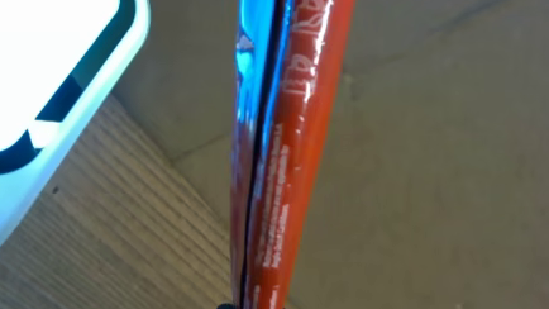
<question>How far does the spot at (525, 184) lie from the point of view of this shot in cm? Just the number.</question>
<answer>22.4</answer>
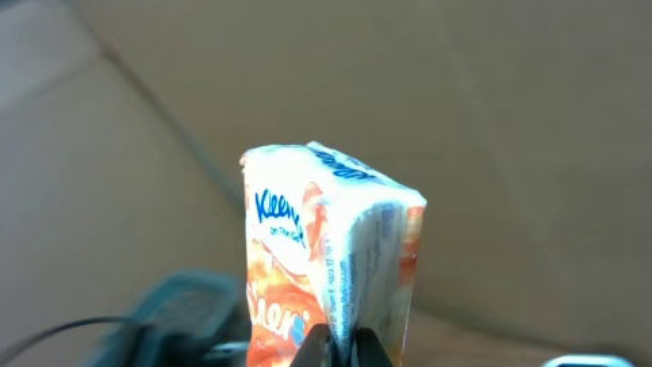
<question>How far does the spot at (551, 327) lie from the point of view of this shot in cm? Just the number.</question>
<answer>55.6</answer>
